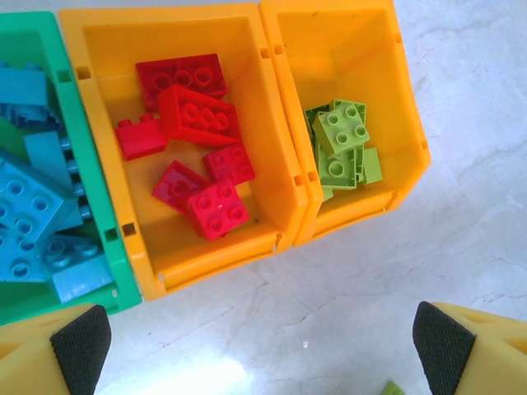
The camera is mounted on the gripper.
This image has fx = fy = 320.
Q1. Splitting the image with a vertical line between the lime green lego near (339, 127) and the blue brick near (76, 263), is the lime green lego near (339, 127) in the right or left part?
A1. right

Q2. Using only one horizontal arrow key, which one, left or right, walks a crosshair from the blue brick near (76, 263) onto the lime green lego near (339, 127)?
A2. right

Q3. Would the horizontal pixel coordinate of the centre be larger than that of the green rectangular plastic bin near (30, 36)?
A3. yes

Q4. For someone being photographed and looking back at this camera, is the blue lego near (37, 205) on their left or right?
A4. right

